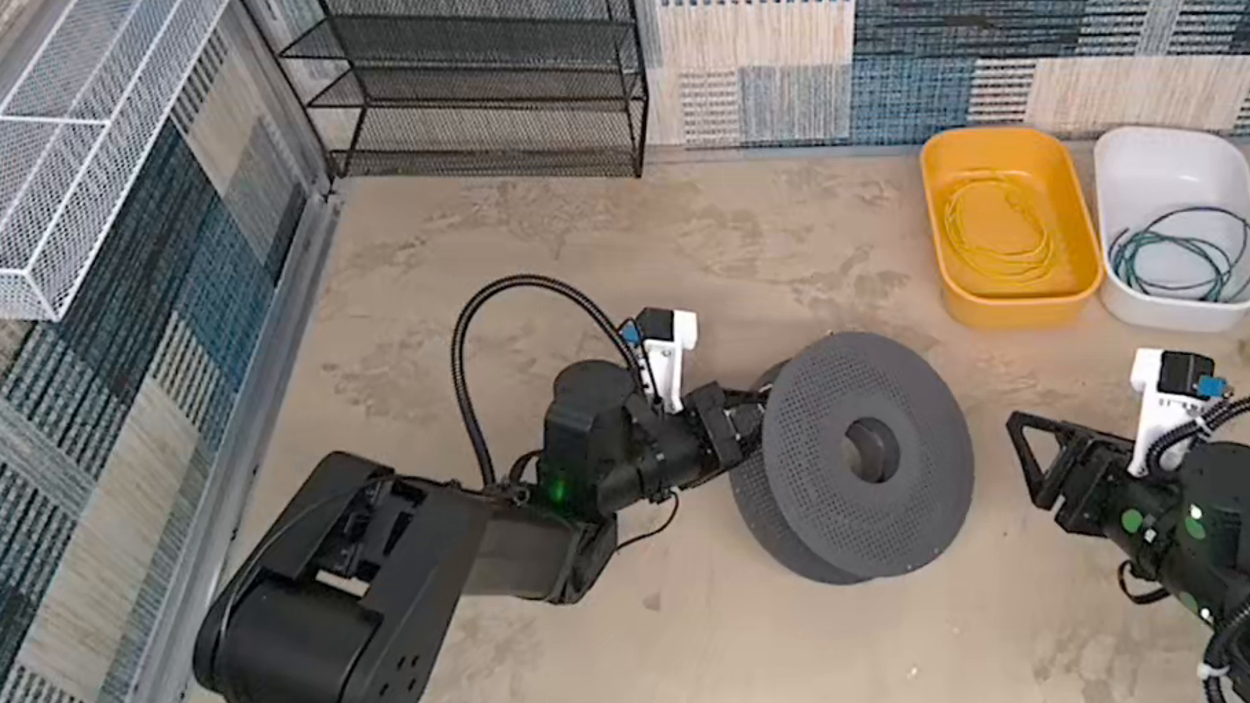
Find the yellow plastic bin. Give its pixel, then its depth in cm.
(1010, 230), 115.0 cm
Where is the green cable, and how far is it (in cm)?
(1187, 253), 113.1 cm
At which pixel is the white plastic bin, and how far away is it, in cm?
(1183, 215), 114.1 cm
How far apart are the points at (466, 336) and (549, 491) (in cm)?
15.3
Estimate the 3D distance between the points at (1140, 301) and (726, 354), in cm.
41.0
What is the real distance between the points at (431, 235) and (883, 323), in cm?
51.1
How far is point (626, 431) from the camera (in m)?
0.760
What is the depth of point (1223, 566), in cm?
63.3
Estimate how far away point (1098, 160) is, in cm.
114.5
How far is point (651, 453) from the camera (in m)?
0.804
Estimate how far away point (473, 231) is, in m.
1.174
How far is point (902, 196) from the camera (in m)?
1.197
